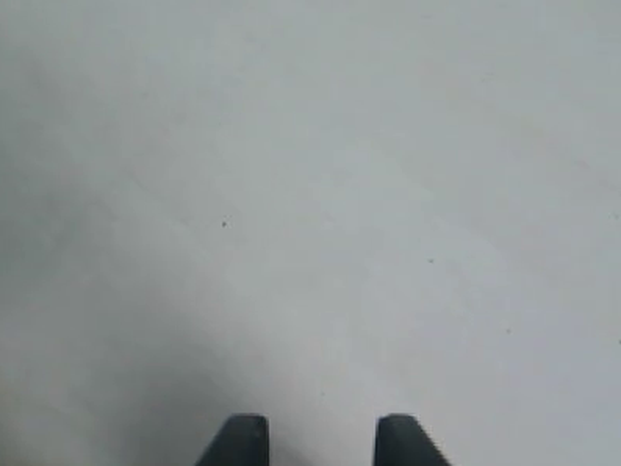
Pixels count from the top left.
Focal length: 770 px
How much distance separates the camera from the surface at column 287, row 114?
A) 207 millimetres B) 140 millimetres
A

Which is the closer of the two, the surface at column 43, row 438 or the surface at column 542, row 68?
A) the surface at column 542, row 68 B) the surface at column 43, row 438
B

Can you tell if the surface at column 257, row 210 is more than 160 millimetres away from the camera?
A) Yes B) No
A

